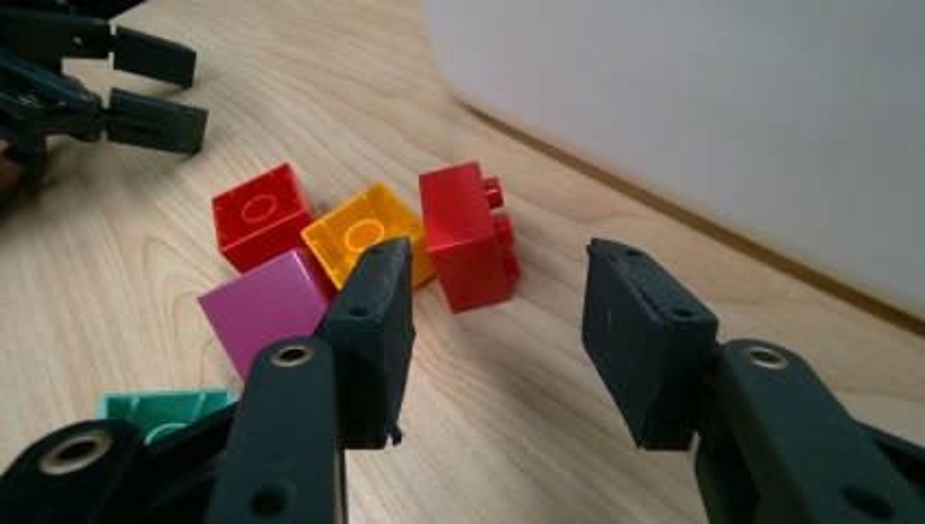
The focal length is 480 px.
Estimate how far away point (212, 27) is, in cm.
34.5
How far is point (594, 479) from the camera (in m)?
0.112
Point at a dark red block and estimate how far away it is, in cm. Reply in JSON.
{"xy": [467, 234], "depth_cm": 12.6}
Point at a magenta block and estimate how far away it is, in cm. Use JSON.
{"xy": [273, 306], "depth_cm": 13.4}
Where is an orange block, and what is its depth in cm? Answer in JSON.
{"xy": [365, 232], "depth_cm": 15.1}
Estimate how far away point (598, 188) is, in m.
0.168
